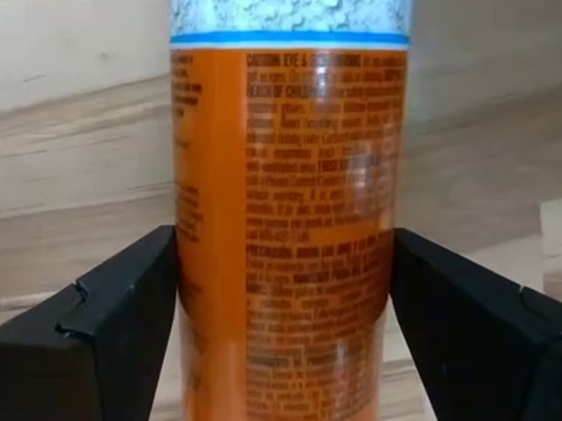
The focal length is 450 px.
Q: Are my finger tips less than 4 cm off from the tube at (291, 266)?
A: Yes.
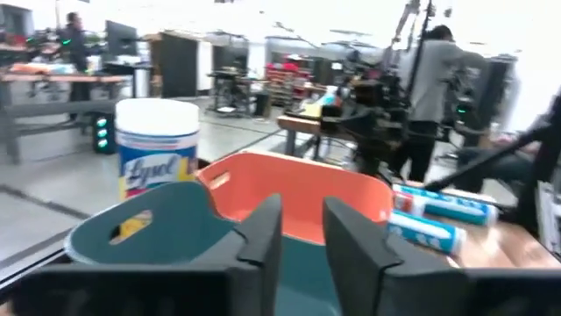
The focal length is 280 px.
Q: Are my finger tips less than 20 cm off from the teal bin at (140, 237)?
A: No.
